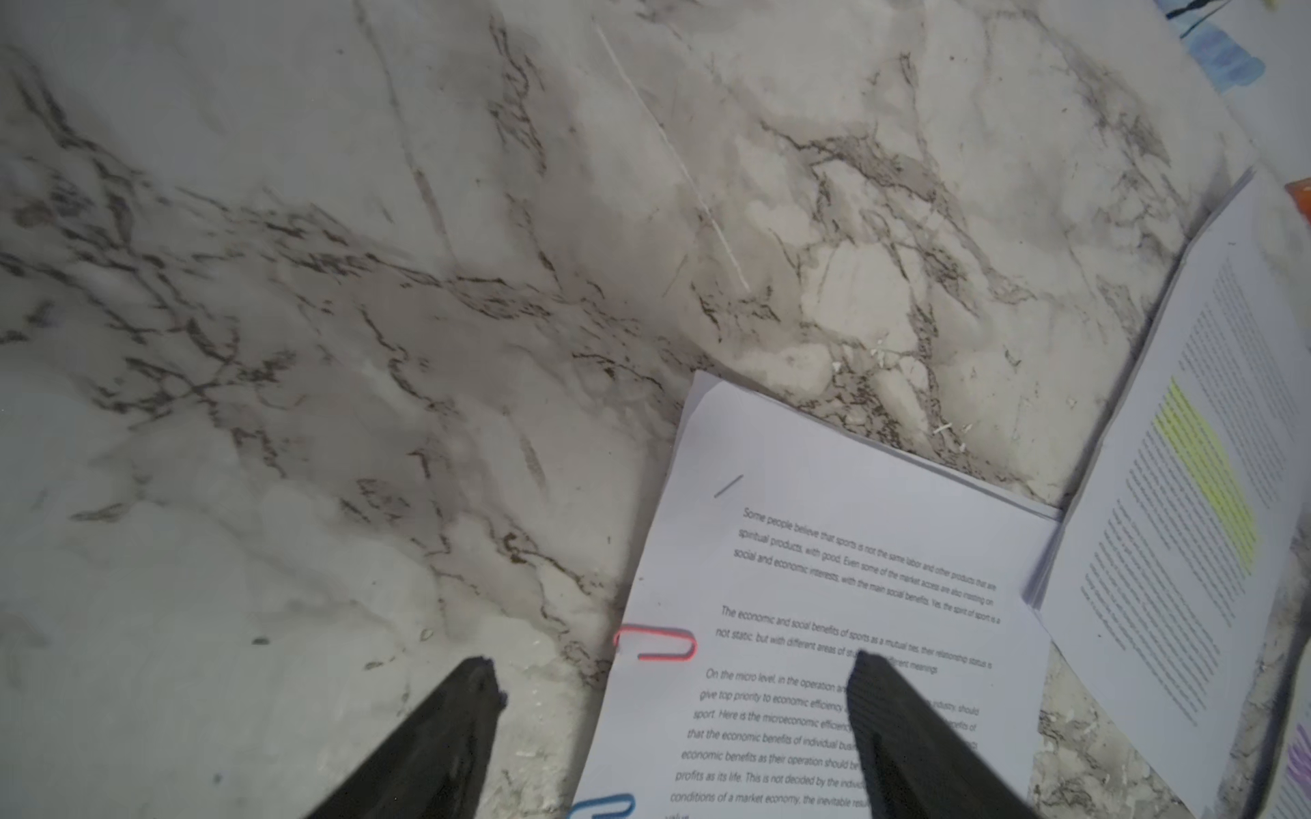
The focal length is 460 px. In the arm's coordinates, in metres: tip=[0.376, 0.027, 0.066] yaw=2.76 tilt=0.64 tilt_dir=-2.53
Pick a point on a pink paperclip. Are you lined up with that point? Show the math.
Pink paperclip: at (644, 629)
Spot straight below the gripper: (600, 601)
Error right in the picture ≈ 0.013 m
Error up in the picture ≈ -0.009 m
Picture right, in the arm's axes = (cos(yaw), sin(yaw)) = (cos(2.76), sin(2.76)) = (-0.928, 0.372)
Picture up, in the arm's axes = (-sin(yaw), cos(yaw)) = (-0.372, -0.928)
Move = error right × picture right + error up × picture up = 0.013 × (-0.928, 0.372) + (-0.009) × (-0.372, -0.928) = (-0.009, 0.013) m
Goal = tip + move = (0.376, 0.027) + (-0.009, 0.013) = (0.367, 0.040) m
Length of the move = √((-0.009)² + 0.013²) = 0.016 m
Lined up (within 0.02 m)? 0.016 < 0.02, so yes
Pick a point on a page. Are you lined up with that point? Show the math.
Page: at (816, 553)
Spot straight below the gripper: (600, 601)
Error right in the picture ≈ 0.081 m
Error up in the picture ≈ 0.008 m
Picture right, in the arm's axes = (cos(yaw), sin(yaw)) = (cos(2.76), sin(2.76)) = (-0.928, 0.372)
Picture up, in the arm's axes = (-sin(yaw), cos(yaw)) = (-0.372, -0.928)
Move = error right × picture right + error up × picture up = 0.081 × (-0.928, 0.372) + 0.008 × (-0.372, -0.928) = (-0.078, 0.023) m
Goal = tip + move = (0.376, 0.027) + (-0.078, 0.023) = (0.298, 0.050) m
Length of the move = √((-0.078)² + 0.023²) = 0.081 m
Lined up (within 0.02 m)? 0.081 ≥ 0.02, so no
